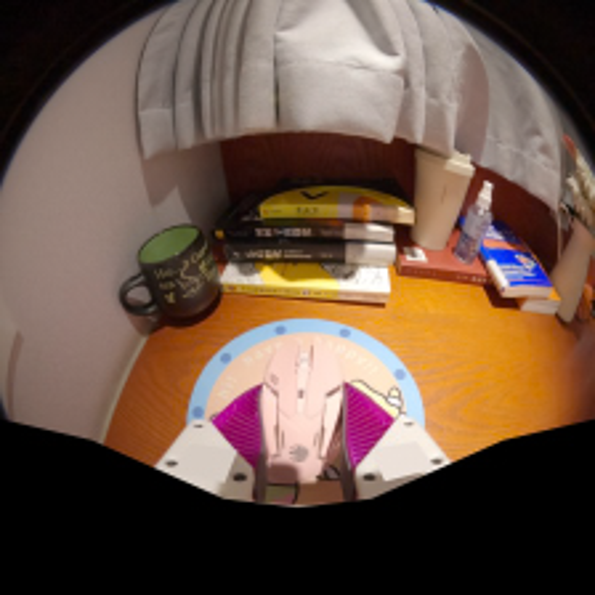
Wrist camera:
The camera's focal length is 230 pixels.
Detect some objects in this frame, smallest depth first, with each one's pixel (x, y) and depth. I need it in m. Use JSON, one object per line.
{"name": "black mug", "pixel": [179, 269], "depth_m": 0.210}
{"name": "round mouse pad", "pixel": [367, 365], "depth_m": 0.214}
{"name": "clear spray bottle", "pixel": [479, 216], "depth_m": 0.231}
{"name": "book", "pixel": [341, 203], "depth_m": 0.275}
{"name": "book", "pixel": [277, 280], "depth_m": 0.282}
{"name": "book", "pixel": [282, 251], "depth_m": 0.287}
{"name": "book", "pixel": [415, 261], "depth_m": 0.294}
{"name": "book", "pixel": [243, 219], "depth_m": 0.305}

